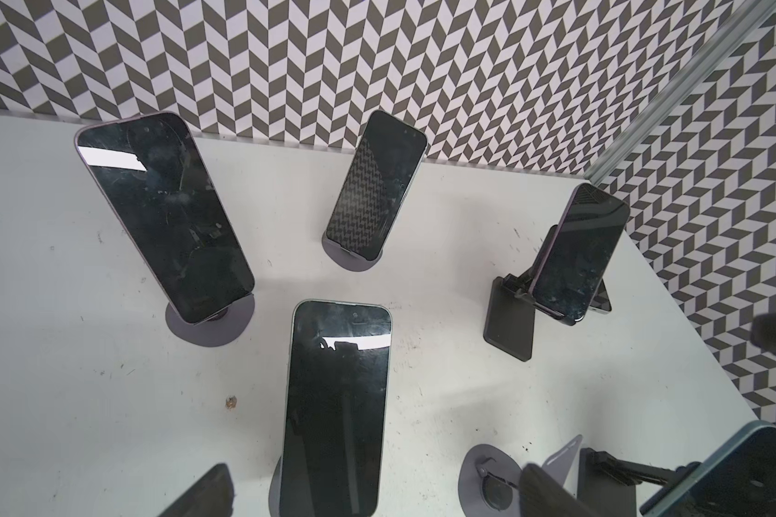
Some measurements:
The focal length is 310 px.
> To approach the purple-edged phone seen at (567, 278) from its side facing away from the gripper, should you come in from the right or left, in the camera's view?
right
> If a tag for the gripper must sit beside it facing away from the purple-edged phone, should it go on the gripper's right or left side?
left
